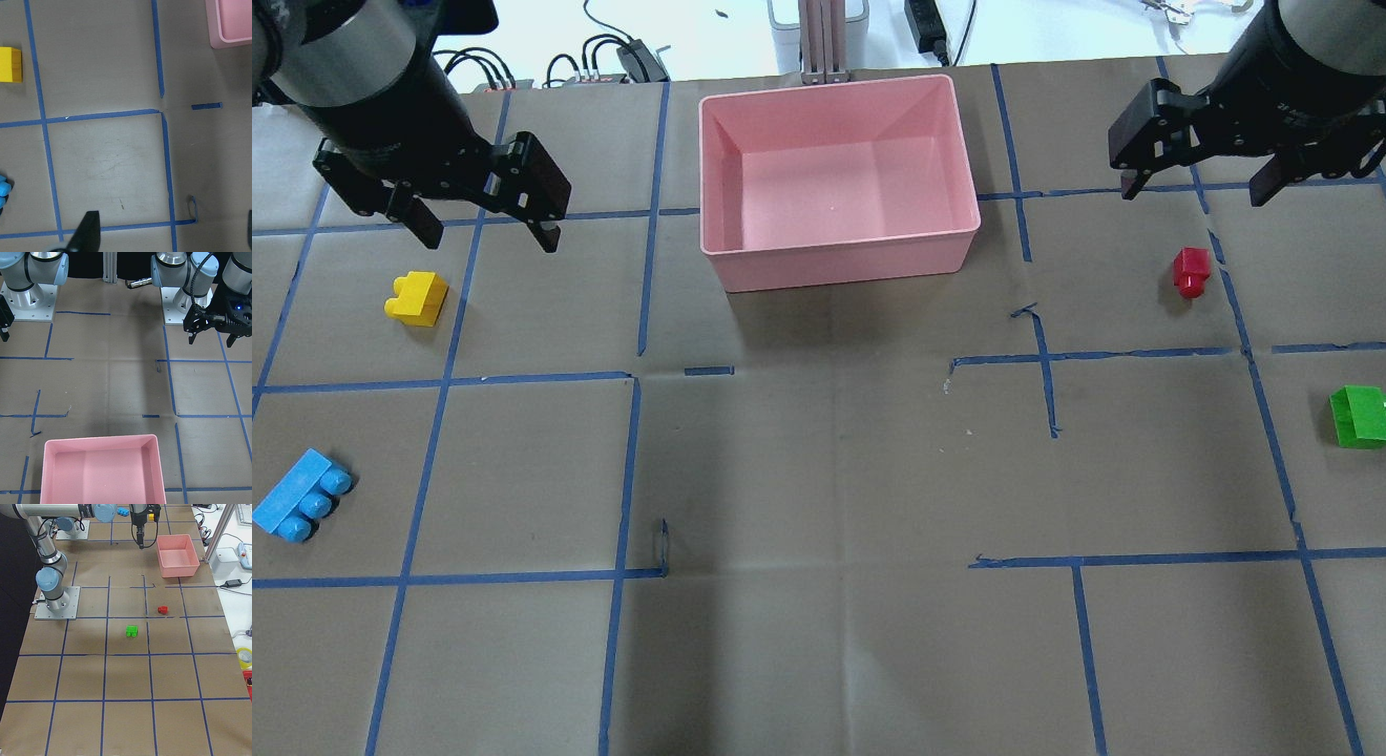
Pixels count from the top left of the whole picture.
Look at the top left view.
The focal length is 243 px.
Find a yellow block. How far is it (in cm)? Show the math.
Location: (6, 63)
Endpoints: (4, 47), (4, 82)
Span in the image = 82 − 47 = 35 px
Actual span ≈ 6.3 cm
Depth = focal length × actual span ÷ span in the image = 243 × 6.3 ÷ 35 = 43.7 cm
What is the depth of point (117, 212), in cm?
51.0
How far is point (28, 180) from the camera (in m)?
0.50
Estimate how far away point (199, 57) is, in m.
0.47
